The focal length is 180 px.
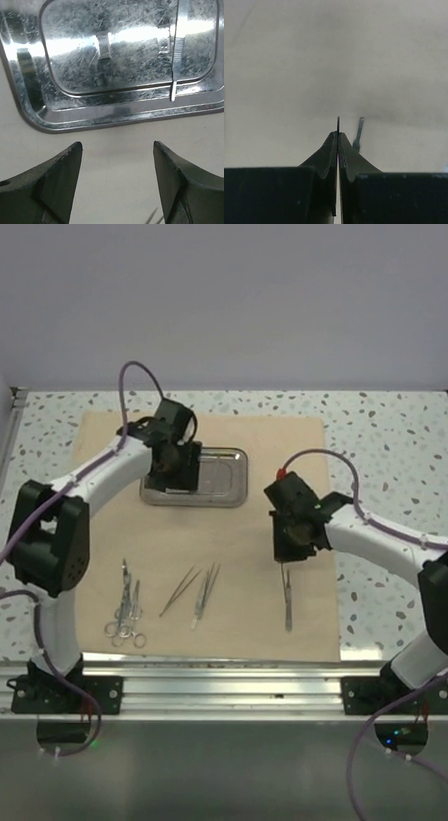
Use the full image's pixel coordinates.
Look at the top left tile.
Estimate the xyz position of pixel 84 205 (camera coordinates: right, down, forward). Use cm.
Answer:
(-3.7, 12.6, 24.7)

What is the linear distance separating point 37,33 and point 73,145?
4.44 inches

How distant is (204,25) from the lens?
0.562 ft

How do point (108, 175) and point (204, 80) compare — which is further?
point (108, 175)

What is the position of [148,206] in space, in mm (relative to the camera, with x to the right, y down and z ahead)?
(52, 134, 251)

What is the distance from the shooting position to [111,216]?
25.5 centimetres

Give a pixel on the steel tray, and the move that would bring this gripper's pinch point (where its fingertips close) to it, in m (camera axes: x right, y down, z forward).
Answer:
(92, 70), offset (-0.024, -0.068, 0.038)

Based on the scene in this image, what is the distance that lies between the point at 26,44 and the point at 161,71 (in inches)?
5.25

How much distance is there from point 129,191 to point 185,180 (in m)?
0.188

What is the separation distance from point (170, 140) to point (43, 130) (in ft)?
0.480

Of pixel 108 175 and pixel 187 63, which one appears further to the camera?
pixel 108 175

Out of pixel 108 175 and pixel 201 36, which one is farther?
pixel 108 175

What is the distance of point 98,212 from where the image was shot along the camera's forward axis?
252 mm

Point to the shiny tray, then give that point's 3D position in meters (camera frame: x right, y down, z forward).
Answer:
[129,115], at (0.020, 0.004, 0.203)

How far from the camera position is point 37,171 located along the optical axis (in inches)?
3.52

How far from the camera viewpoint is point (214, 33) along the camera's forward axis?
17.3cm

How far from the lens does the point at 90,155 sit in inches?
8.67

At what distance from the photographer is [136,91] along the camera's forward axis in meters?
0.194

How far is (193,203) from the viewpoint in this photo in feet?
0.203
